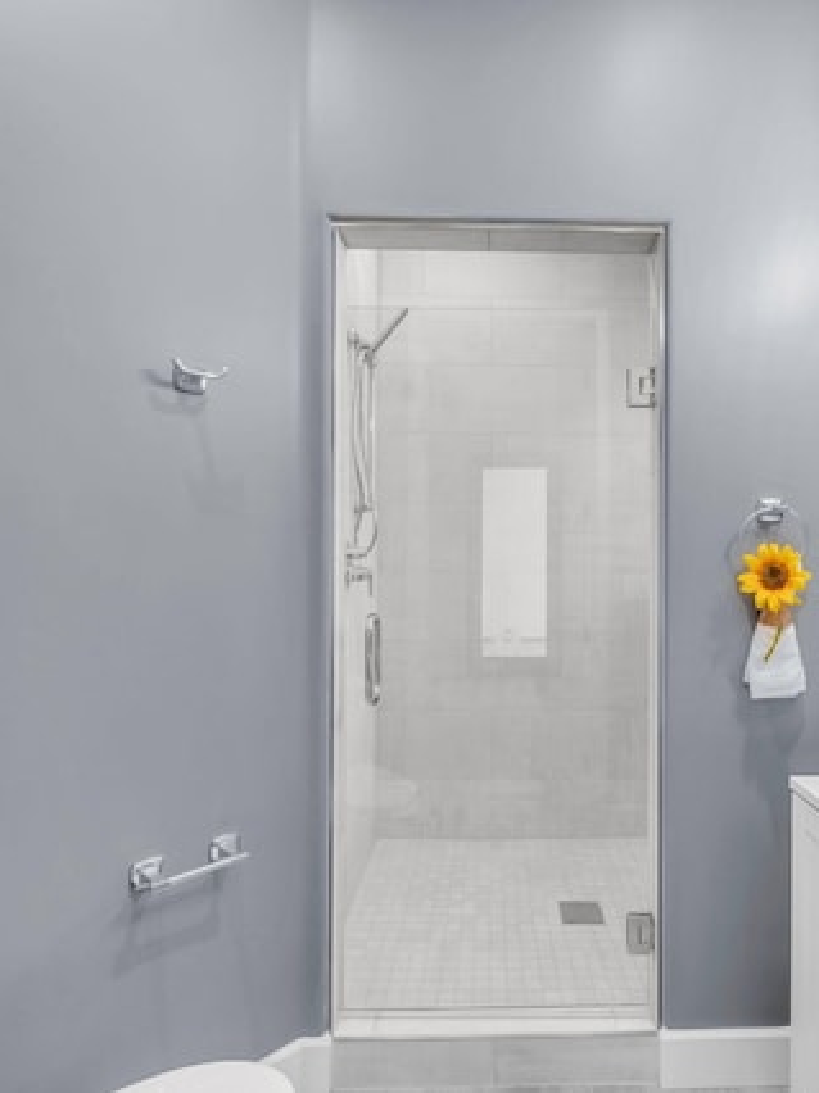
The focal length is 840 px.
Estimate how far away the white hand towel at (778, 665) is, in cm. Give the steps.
Endpoints: (774, 625), (774, 699)
Real size ≈ 18.3 cm
Size in the image = 699 − 625 = 74 px
Distance = focal length × real size / size in the image = 840 × 18.3 / 74 = 207.7 cm
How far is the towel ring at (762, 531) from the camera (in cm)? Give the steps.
Endpoints: (726, 553), (807, 533)
Real size ≈ 21.3 cm
Size in the image = √((807 − 726)² + (553 − 533)²) = 83 px
Distance = focal length × real size / size in the image = 840 × 21.3 / 83 = 215.6 cm
